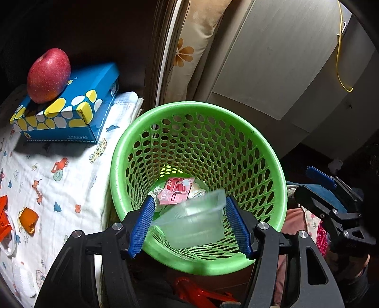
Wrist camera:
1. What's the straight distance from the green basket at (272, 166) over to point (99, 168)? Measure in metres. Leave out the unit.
0.289
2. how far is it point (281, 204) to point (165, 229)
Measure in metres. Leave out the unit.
0.180
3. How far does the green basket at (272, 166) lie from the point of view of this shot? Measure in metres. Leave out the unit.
0.234
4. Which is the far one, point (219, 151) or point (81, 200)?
point (219, 151)
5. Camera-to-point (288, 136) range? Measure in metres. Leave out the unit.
0.711
